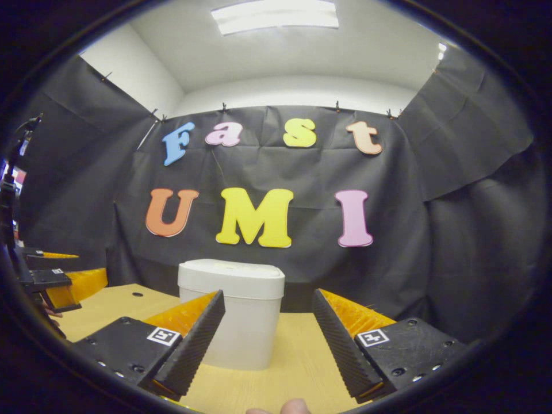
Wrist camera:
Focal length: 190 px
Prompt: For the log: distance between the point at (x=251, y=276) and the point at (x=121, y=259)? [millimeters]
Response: 1060 millimeters.

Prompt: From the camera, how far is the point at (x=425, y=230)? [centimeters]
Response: 70.3 centimeters.

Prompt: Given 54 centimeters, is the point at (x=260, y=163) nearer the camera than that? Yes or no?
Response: No.

